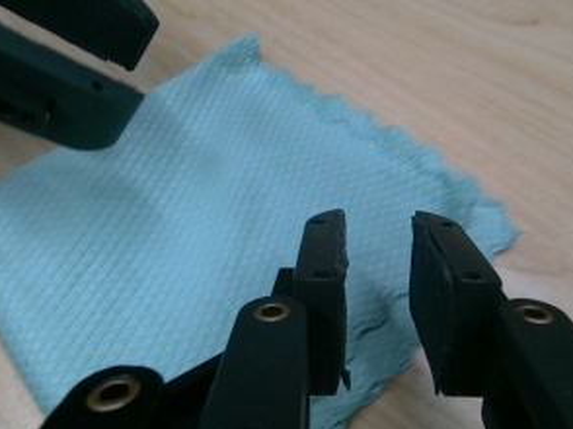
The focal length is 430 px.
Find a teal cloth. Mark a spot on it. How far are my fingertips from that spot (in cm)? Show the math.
Where the fingertips would meet: pixel (377, 258), depth ≈ 11.2 cm
Teal cloth: pixel (115, 248), depth ≈ 13.0 cm
Ahead = object depth - fingertip depth = 13.0 - 11.2 = 1.8 cm
Right of the fingertips ≈ -7.9 cm
Down from the fingertips ≈ -0.2 cm
Distance = √(ahead² + right² + down²) = √(1.8² + (-7.9)² + (-0.2)²) = 8.1 cm
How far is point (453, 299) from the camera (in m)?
0.074
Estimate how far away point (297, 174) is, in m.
0.145
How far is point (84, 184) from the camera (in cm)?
13.9
